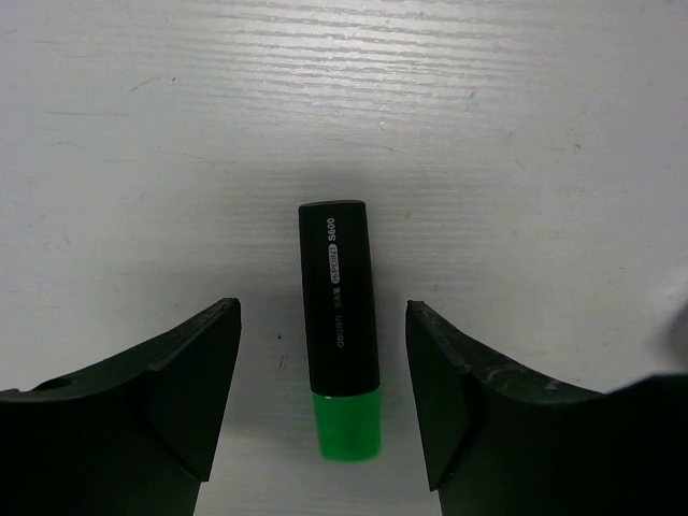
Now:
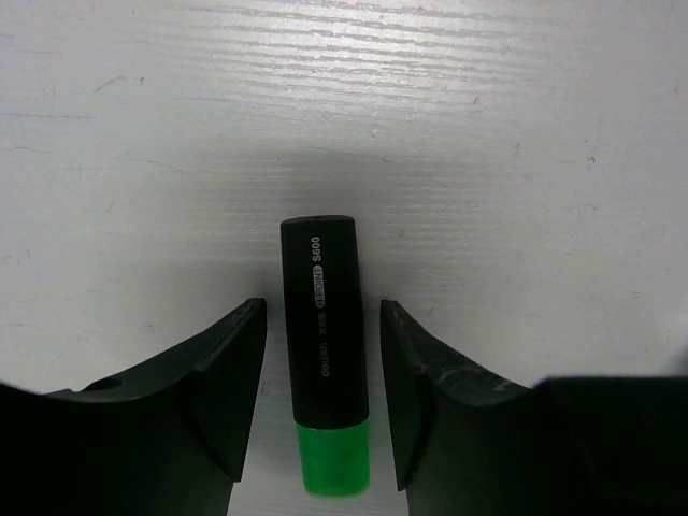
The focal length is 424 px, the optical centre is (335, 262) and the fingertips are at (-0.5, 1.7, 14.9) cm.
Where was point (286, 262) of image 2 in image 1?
[303, 243]
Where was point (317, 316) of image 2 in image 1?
[332, 290]
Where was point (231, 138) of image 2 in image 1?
[253, 131]
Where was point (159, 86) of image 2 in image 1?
[189, 85]
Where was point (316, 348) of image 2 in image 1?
[332, 321]
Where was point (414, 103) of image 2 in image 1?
[417, 98]
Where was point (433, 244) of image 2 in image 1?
[436, 225]
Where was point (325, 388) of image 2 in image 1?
[339, 358]
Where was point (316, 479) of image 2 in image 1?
[331, 446]
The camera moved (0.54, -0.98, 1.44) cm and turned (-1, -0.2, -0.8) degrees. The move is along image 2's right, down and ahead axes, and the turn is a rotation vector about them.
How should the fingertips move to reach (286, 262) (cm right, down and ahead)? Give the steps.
Match in image 1: (303, 243)
Lens distortion: small
Without the rotation = (303, 243) rotated by (1, 0.2, 0.8) degrees = (305, 235)
Parallax in y = 235 - 262 = -27 px
Pixels from centre = 235 - 262 = -27 px
Depth = (focal length * move down - pixels from centre * move ahead) / parallax = (424 * (-0.98) - (-27) * 1.44) / (-27) = (-415.52 - (-38.88)) / (-27) = -376.64 / (-27) = 13.9 cm
Right of the camera = (x - centre x) * depth / focal length = (286 - 335) * 13.9 / 424 = -1.6 cm
Down from the camera = (y - centre y) * depth / focal length = (262 - 262) * 13.9 / 424 = 0.0 cm
Offset = (right, down, depth) - fingertips = (-1.6, 0.0, 13.9) - (-0.5, 1.7, 14.9) = (-1.1, -1.7, -1.0) cm
Between the fingers? maybe
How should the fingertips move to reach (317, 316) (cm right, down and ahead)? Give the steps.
Match in image 1: (332, 290)
Lens distortion: small
Without the rotation = (332, 290) rotated by (1, 0.2, 0.8) degrees = (333, 283)
Parallax in y = 283 - 316 = -33 px
Pixels from centre = 283 - 262 = 21 px
Depth = (focal length * move down - pixels from centre * move ahead) / parallax = (424 * (-0.98) - 21 * 1.44) / (-33) = (-415.52 - 30.24) / (-33) = -445.76 / (-33) = 13.5 cm
Right of the camera = (x - centre x) * depth / focal length = (317 - 335) * 13.5 / 424 = -0.6 cm
Down from the camera = (y - centre y) * depth / focal length = (316 - 262) * 13.5 / 424 = 1.7 cm
Offset = (right, down, depth) - fingertips = (-0.6, 1.7, 13.5) - (-0.5, 1.7, 14.9) = (-0.1, 0.0, -1.4) cm
Between the fingers? maybe
